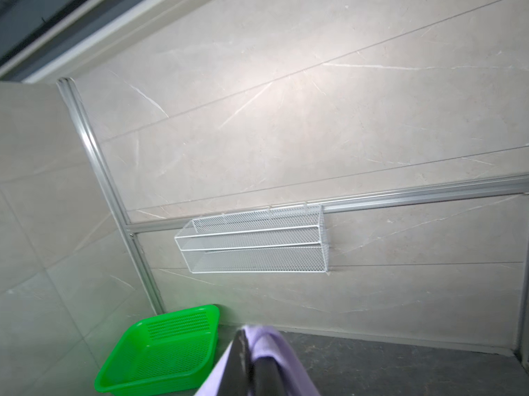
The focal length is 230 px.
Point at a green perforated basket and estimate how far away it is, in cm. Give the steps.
Pixel: (159, 360)
Edges: (151, 317), (164, 392)
Span in the image = sqrt((164 - 151)^2 + (392 - 317)^2) = 76 px
Physical span ≈ 26.5 cm
Depth = focal length * physical span / span in the image = 230 * 26.5 / 76 = 80.2 cm
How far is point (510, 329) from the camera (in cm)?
59.1
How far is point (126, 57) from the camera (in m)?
0.681
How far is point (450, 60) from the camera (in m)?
0.456
